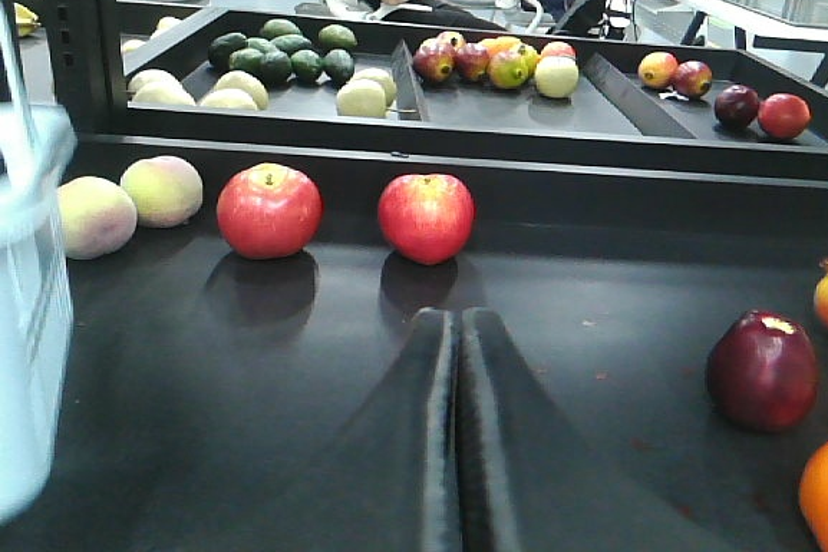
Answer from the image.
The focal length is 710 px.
the red apple at (269, 207) grip opening	10.0 cm.
